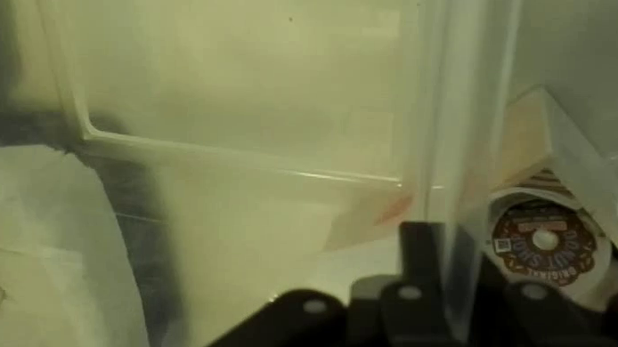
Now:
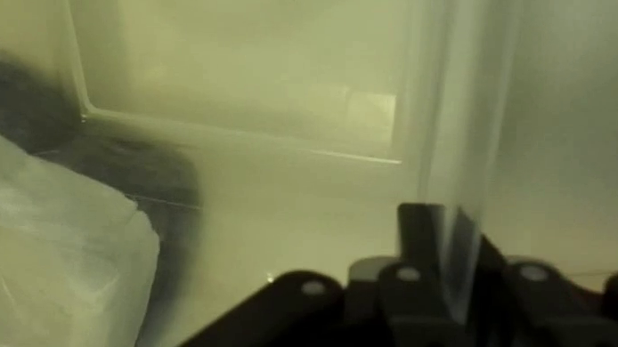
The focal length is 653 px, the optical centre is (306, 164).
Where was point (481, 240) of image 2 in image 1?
on the gripper
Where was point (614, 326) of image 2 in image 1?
on the gripper
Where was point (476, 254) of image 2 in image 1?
on the gripper
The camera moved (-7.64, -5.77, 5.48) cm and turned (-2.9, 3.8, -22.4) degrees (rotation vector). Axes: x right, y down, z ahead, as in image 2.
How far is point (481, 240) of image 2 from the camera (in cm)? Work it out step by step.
In image 1: it moves with the camera, so can't triangulate
Depth ≈ 14.1 cm
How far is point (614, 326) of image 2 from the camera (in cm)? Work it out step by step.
In image 1: it moves with the camera, so can't triangulate
Depth ≈ 9.9 cm
